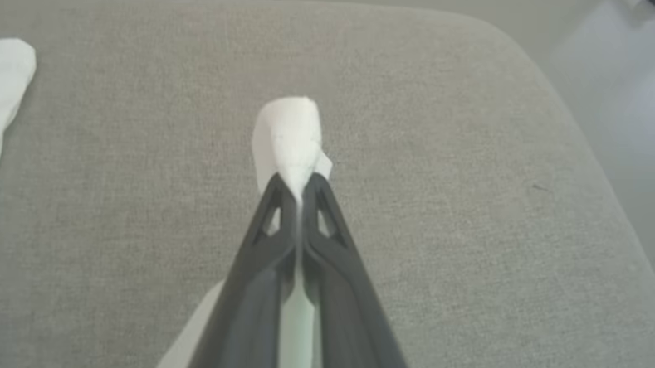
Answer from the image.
pixel <473, 51> range from camera - 32.7 cm
camera-to-pixel <625, 26> distance - 97.6 cm
pixel <580, 95>/pixel <536, 278> farther from lens - pixel <580, 95>
pixel <20, 323> depth (from camera) - 16.3 cm
sensor-to-pixel <100, 220> distance - 18.8 cm
distance between pixel <647, 331> and pixel <625, 26> - 98.8 cm
pixel <647, 331> range from camera - 25.7 cm
